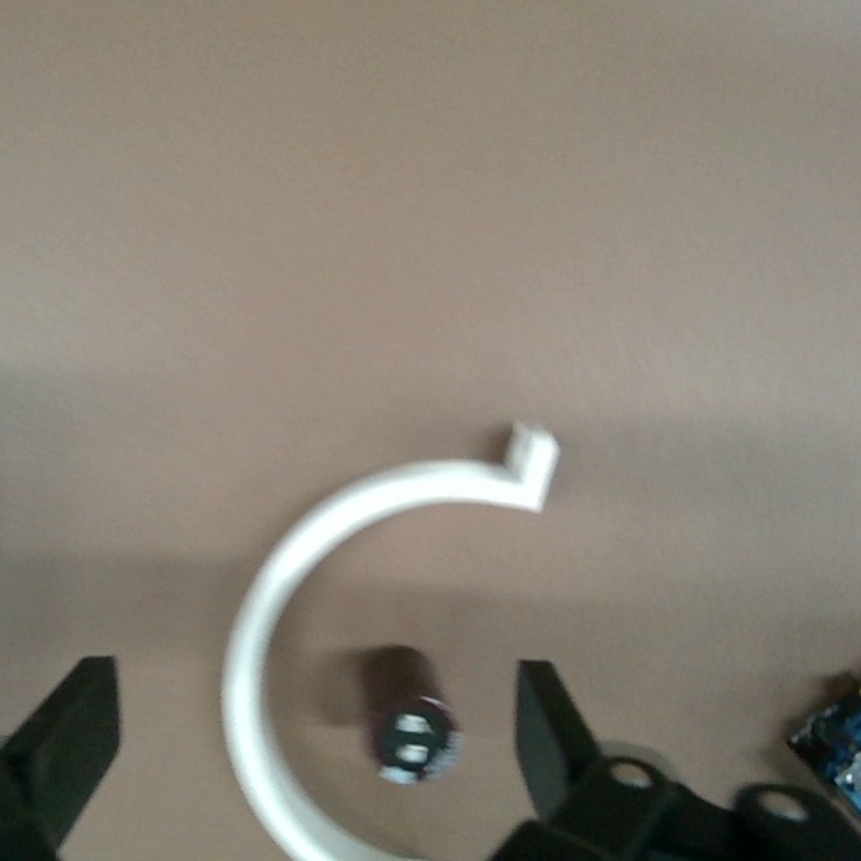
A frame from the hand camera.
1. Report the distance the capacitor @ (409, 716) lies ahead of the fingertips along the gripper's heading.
1.7 inches
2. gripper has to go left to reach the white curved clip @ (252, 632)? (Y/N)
Y
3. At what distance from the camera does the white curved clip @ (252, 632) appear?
9.3 inches
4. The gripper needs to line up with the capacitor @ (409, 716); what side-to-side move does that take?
right 1.0 inches
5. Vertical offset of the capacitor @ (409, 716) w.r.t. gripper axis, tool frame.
down 1.0 inches
